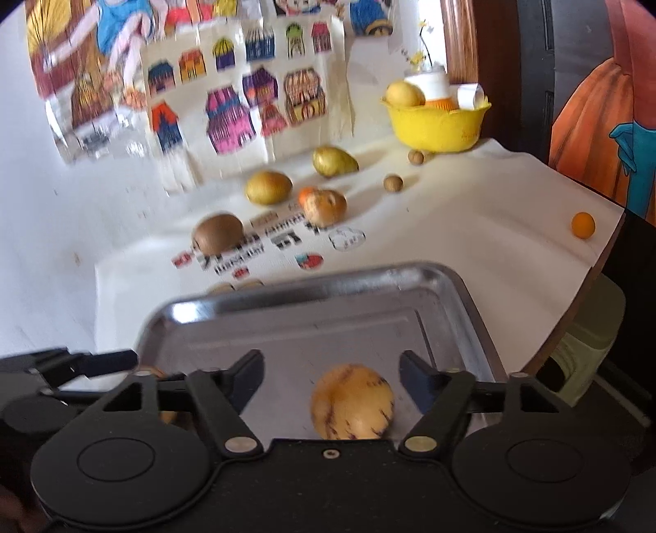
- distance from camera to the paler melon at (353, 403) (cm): 15.6
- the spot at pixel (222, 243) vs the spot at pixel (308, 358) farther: spot at pixel (222, 243)
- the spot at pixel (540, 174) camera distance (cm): 41.9
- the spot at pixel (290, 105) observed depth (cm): 46.4
